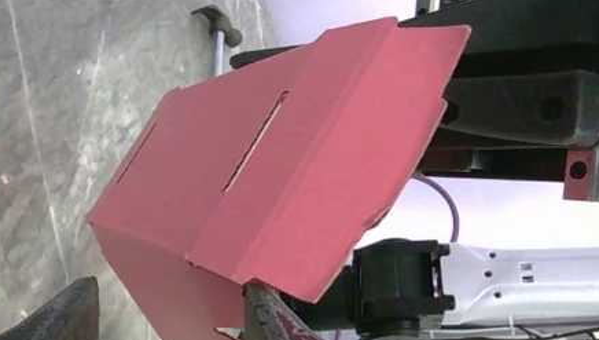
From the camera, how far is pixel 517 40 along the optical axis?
0.690 feet

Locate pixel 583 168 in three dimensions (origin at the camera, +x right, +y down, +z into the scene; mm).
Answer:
(92, 0, 215)

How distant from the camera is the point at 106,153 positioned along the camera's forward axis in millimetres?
367

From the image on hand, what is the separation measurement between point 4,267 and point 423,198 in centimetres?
65.9

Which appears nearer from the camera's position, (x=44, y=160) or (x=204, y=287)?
(x=204, y=287)

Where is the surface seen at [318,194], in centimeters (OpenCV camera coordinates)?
(0.4, 0.6, 14.4)

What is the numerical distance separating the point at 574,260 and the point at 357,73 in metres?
0.433

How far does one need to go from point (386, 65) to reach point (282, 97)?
0.030m

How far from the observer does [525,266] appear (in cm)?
52.5

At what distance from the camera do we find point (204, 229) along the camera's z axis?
15.4 cm

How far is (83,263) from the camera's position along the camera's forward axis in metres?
0.327

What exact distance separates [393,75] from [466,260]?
0.403 meters

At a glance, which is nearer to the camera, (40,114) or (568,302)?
(40,114)

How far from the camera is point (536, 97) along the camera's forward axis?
20.2 centimetres

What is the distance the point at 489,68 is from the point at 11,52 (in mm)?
235

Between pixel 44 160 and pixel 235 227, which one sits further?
pixel 44 160

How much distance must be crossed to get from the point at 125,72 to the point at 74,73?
0.190 ft

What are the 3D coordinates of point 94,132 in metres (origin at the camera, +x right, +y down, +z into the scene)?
(-0.128, -0.024, 0.359)

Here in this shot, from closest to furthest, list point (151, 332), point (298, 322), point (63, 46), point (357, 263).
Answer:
1. point (298, 322)
2. point (63, 46)
3. point (151, 332)
4. point (357, 263)

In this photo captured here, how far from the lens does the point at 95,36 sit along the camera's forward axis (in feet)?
1.243

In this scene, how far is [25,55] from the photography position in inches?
12.35

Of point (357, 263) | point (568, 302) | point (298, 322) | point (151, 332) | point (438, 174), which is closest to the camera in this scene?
point (298, 322)

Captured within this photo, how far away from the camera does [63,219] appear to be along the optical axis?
0.317m
